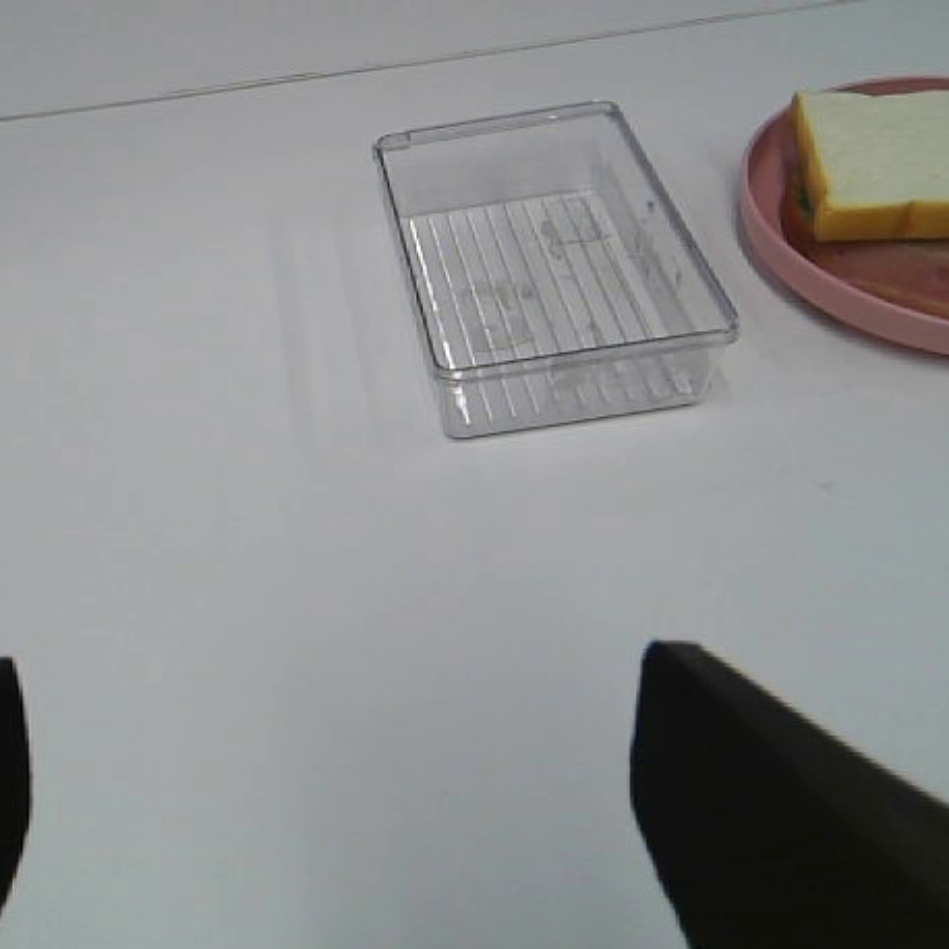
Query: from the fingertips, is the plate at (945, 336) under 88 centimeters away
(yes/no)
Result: yes
